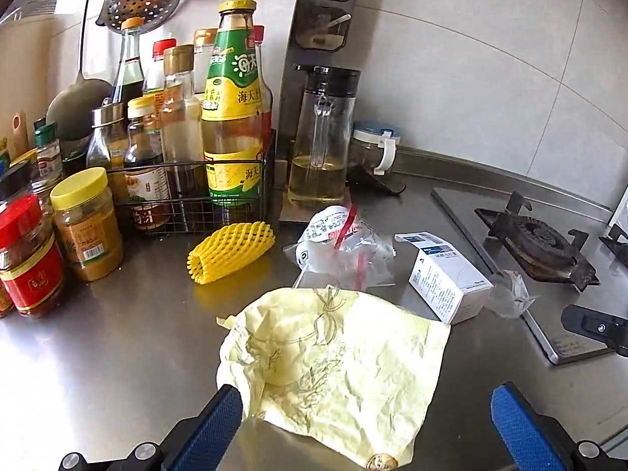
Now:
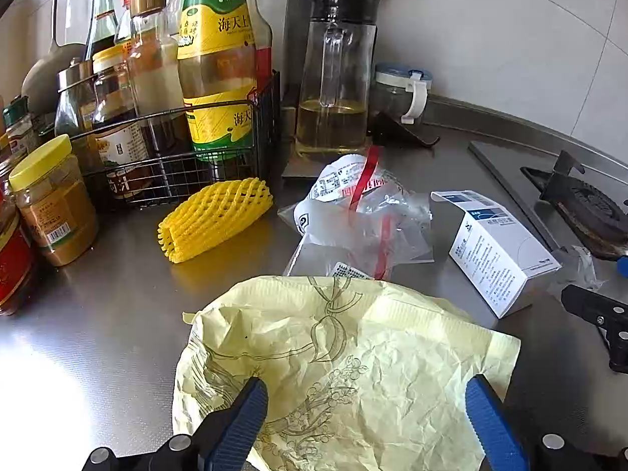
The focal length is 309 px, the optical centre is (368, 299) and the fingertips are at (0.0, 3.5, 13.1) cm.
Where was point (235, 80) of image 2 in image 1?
[243, 138]
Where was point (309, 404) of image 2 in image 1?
[312, 372]
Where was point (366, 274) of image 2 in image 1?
[348, 289]
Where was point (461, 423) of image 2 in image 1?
[414, 381]
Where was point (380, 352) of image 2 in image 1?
[358, 336]
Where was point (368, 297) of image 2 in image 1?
[350, 301]
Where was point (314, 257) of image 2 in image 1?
[312, 280]
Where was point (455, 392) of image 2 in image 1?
[408, 360]
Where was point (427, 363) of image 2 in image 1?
[389, 341]
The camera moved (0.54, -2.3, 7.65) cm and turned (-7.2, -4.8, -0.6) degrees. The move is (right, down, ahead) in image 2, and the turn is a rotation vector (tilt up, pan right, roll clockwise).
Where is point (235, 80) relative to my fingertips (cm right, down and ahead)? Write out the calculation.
Match in image 1: (243, 138)
Lens distortion: too large to triangulate
Depth ≈ 18.3 cm
Right of the camera ≈ -10.7 cm
Down from the camera ≈ -17.4 cm
From the fingertips = (right, down, depth) - fingertips = (-10.7, -17.4, 18.3) - (0.0, 3.5, 13.1) = (-10.7, -20.9, 5.2) cm
Would the fingertips close on that exact spot? no
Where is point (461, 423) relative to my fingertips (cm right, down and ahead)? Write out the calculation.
Match in image 1: (414, 381)
Lens distortion: too large to triangulate
Depth ≈ 11.3 cm
Right of the camera ≈ 3.7 cm
Down from the camera ≈ 5.0 cm
From the fingertips = (right, down, depth) - fingertips = (3.7, 5.0, 11.3) - (0.0, 3.5, 13.1) = (3.7, 1.5, -1.8) cm
Would the fingertips close on that exact spot? maybe
